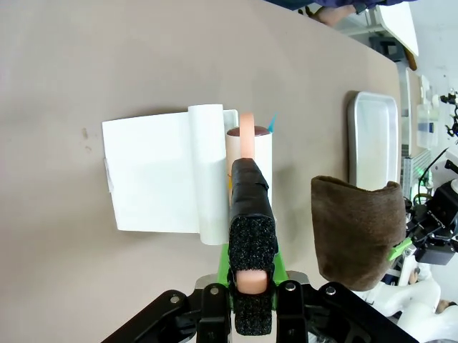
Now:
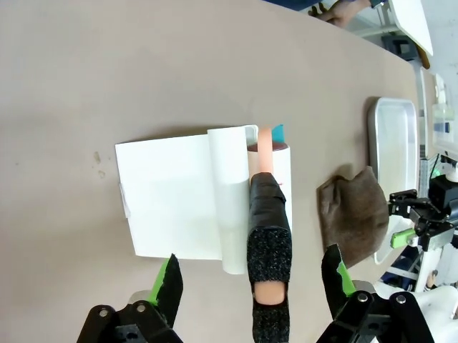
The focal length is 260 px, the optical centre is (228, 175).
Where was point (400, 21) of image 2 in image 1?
[386, 21]
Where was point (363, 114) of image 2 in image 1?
[343, 108]
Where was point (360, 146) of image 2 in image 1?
[339, 138]
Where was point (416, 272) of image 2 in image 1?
[399, 269]
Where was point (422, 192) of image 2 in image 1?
[405, 191]
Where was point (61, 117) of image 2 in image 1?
[52, 96]
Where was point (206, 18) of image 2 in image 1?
[192, 10]
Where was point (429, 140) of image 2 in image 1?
[412, 139]
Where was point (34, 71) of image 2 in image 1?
[30, 52]
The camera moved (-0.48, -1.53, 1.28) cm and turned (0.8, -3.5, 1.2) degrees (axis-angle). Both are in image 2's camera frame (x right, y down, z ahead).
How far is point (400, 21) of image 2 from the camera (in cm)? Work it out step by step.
In image 1: (386, 21)
Lens distortion: too large to triangulate
Depth ≈ 58.4 cm
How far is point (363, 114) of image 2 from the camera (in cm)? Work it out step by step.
In image 1: (343, 108)
Lens distortion: too large to triangulate
Depth ≈ 43.2 cm
